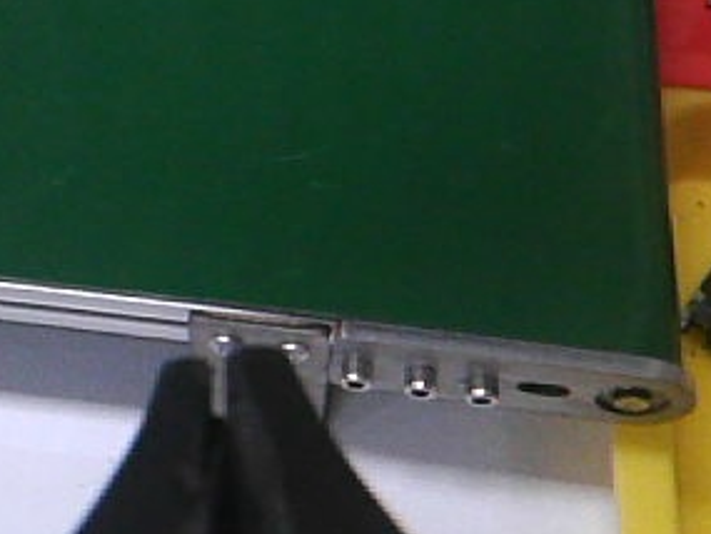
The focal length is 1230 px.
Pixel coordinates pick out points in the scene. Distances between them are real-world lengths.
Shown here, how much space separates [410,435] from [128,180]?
0.11 meters

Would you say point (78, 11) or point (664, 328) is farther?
point (78, 11)

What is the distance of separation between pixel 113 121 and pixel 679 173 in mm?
180

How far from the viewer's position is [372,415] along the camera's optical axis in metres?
0.35

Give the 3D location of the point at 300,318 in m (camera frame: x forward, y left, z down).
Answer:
(0.284, 0.013, 0.012)

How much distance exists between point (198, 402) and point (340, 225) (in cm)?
19.1

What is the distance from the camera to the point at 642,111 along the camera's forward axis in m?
0.32

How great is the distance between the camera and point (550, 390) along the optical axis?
293 millimetres

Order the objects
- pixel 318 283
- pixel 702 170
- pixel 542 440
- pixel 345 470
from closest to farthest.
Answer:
pixel 345 470 < pixel 318 283 < pixel 542 440 < pixel 702 170

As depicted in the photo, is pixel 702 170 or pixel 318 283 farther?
pixel 702 170

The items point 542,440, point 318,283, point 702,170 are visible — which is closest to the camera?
point 318,283

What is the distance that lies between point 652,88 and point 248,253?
114 millimetres

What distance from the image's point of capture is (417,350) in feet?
0.93

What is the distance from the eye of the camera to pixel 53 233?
0.29 metres

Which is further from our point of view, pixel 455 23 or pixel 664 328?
pixel 455 23

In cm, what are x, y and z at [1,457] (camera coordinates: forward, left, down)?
(33.7, 9.7, 5.2)

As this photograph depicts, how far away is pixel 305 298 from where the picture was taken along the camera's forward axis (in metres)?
0.29

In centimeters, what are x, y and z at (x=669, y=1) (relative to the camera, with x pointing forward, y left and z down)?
(42.3, -10.5, -9.0)

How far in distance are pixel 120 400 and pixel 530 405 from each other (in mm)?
117

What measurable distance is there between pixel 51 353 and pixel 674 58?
0.20 meters

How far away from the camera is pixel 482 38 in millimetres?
323

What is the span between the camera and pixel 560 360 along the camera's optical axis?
0.28 meters

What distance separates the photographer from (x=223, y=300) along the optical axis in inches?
11.20
